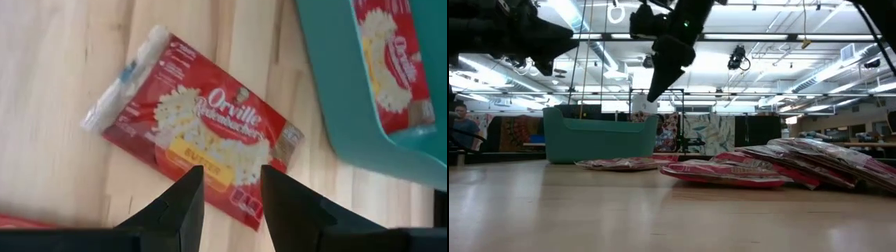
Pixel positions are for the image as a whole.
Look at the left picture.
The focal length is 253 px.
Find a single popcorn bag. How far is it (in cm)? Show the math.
Pixel: (196, 139)
Edges: (169, 177), (230, 76)
Span in the image = √((230 − 169)² + (177 − 76)²) = 118 px
Real span ≈ 10.4 cm
Depth = focal length × real span / span in the image = 253 × 10.4 / 118 = 22.3 cm
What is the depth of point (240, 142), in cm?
22.7
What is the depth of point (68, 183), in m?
0.19
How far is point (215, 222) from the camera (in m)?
0.23
